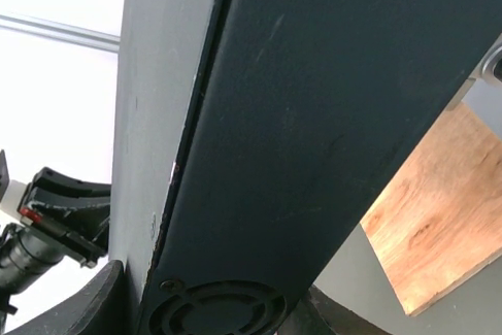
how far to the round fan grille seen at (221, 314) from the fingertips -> 4.2 cm
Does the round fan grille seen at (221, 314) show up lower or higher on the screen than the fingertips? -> Lower
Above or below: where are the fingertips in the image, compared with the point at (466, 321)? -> Above
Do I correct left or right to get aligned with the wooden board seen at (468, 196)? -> Right
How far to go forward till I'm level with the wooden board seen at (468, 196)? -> 15.6 cm
